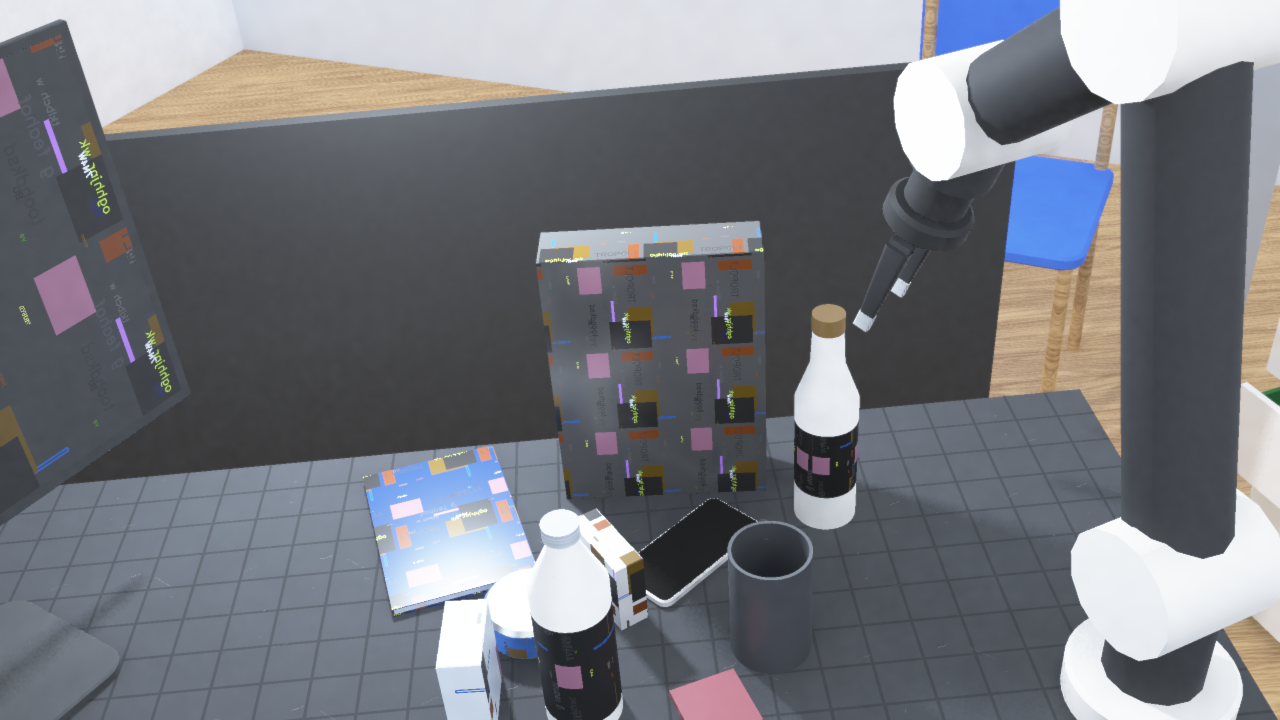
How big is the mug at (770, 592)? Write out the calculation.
True size ≈ 13.0 cm
Opposite edges: (770, 521), (770, 673)
Size in the image = 673 - 521 = 152 px
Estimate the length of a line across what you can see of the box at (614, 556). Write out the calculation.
True size ≈ 10.8 cm
Opposite edges: (594, 509), (641, 619)
Size in the image = √((641 - 594)² + (619 - 509)²) = 120 px
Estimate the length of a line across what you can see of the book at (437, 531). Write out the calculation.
True size ≈ 13.8 cm
Opposite edges: (378, 546), (516, 512)
Size in the image = √((516 - 378)² + (546 - 512)²) = 142 px
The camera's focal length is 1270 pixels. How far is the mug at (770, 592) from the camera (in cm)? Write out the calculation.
Depth = focal length · true size / size in the image = 1270 · 13.0 / 152 = 108.6 cm
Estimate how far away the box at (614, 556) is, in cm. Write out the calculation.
Depth = focal length · true size / size in the image = 1270 · 10.8 / 120 = 114.3 cm
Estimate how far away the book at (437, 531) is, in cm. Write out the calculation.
Depth = focal length · true size / size in the image = 1270 · 13.8 / 142 = 123.4 cm
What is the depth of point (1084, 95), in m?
0.889
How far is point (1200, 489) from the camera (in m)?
0.890
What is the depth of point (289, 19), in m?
4.727
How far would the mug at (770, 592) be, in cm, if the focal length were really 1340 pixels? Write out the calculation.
Depth = focal length · true size / size in the image = 1340 · 13.0 / 152 = 114.6 cm
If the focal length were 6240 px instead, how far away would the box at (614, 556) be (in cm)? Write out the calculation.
Depth = focal length · true size / size in the image = 6240 · 10.8 / 120 = 561.6 cm
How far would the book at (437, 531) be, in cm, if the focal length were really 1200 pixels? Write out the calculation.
Depth = focal length · true size / size in the image = 1200 · 13.8 / 142 = 116.6 cm
